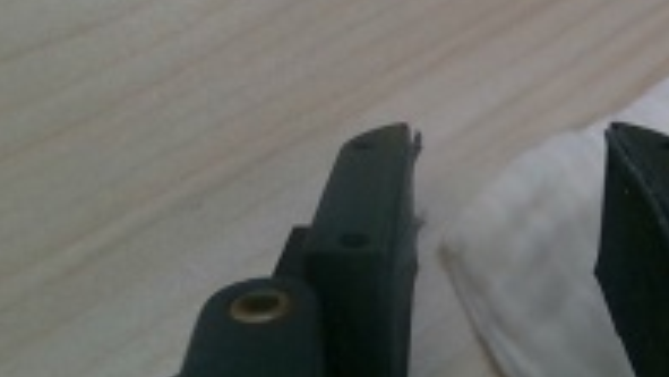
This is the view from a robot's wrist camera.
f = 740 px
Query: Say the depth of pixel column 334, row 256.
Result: 0.074 meters
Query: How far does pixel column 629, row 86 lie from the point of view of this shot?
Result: 0.141 meters
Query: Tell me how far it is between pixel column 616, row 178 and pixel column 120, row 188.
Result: 0.078 meters
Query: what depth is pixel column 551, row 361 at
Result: 0.103 meters
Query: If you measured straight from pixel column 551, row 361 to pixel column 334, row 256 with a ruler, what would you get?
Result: 0.046 meters
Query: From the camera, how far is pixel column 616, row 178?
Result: 0.086 meters
